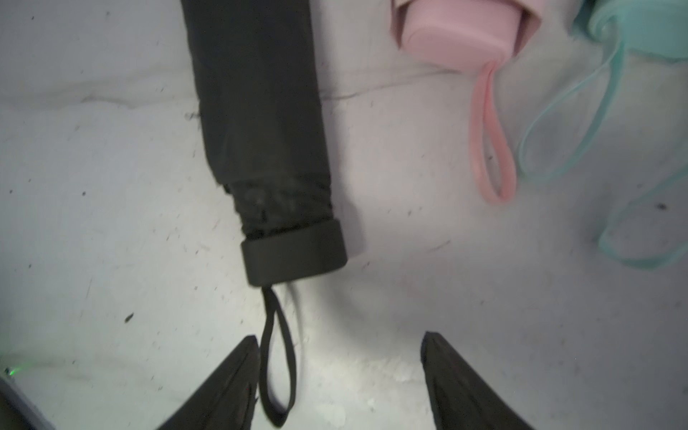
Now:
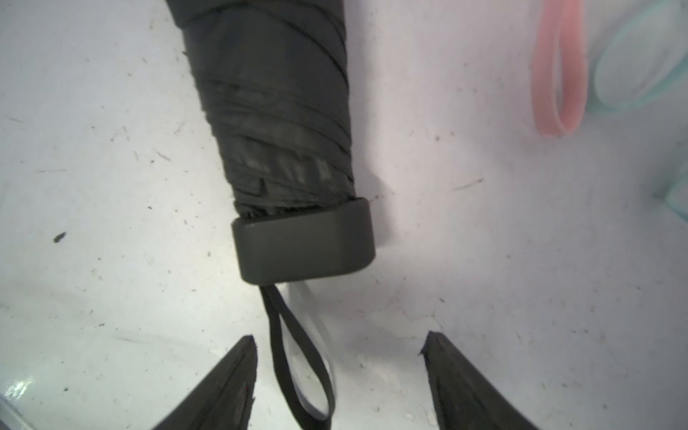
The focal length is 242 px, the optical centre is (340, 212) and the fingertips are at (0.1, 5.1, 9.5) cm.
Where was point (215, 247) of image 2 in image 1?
[246, 315]
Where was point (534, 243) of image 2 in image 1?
[500, 289]
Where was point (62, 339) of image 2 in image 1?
[129, 403]
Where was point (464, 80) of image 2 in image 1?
[423, 167]
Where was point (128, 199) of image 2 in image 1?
[179, 283]
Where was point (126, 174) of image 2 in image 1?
[178, 263]
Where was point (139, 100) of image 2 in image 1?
[186, 207]
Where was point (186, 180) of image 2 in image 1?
[222, 264]
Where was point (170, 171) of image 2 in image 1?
[209, 258]
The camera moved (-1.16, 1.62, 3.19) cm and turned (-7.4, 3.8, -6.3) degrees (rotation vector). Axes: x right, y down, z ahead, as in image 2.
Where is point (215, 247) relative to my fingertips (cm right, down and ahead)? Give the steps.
Match in image 1: (246, 315)
Lens distortion: small, but non-square pixels can throw off triangulation
Depth: about 11.4 cm
Right of the camera = (x - centre x) * depth / focal length = (215 - 340) * 11.4 / 242 = -5.9 cm
Down from the camera = (y - centre y) * depth / focal length = (247 - 212) * 11.4 / 242 = 1.6 cm
From the fingertips = (right, down, depth) - fingertips = (-5.9, 1.6, 11.4) - (0.1, 5.1, 9.5) = (-6.0, -3.5, 1.9) cm
If I closed now, would that point be between the fingertips? no
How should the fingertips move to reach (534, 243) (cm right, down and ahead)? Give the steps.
Match in image 1: (500, 289)
Lens distortion: small
With the camera's turn undone = (500, 289) rotated by (7.4, -3.8, 6.3) degrees = (466, 268)
Shift in x = 466 - 534 = -68 px
Pixels from centre = 466 - 340 = 126 px
Depth = (focal length * move right - pixels from centre * move ahead) / shift = (242 * (-1.16) - 126 * 3.19) / (-68) = (-280.72 - 401.94) / (-68) = -682.66 / (-68) = 10.0 cm
Right of the camera = (x - centre x) * depth / focal length = (534 - 340) * 10.0 / 242 = 8.0 cm
Down from the camera = (y - centre y) * depth / focal length = (243 - 212) * 10.0 / 242 = 1.3 cm
From the fingertips = (right, down, depth) - fingertips = (8.0, 1.3, 10.0) - (0.1, 5.1, 9.5) = (7.9, -3.8, 0.5) cm
If I closed now, would that point be between the fingertips? no
